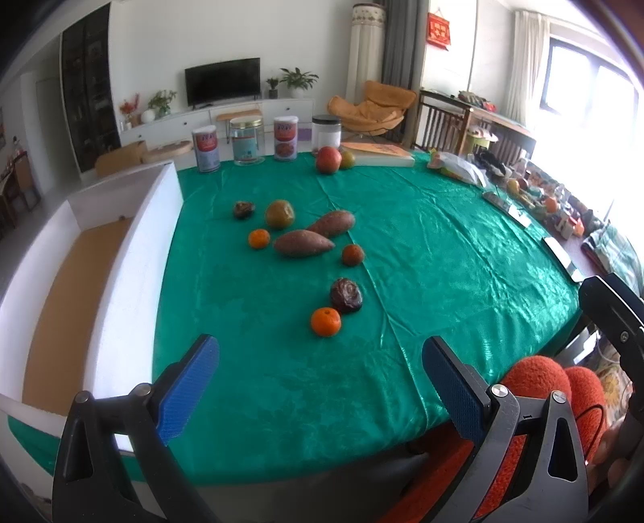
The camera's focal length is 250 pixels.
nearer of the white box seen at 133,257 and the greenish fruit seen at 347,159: the white box
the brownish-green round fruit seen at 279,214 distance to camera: 381 millimetres
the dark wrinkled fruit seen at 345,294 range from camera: 288 millimetres
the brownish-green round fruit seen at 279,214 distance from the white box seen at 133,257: 227 millimetres
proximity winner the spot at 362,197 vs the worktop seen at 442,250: the worktop seen at 442,250
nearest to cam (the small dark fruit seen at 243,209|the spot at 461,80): the small dark fruit seen at 243,209
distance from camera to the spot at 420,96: 1941 millimetres
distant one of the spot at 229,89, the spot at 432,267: the spot at 229,89
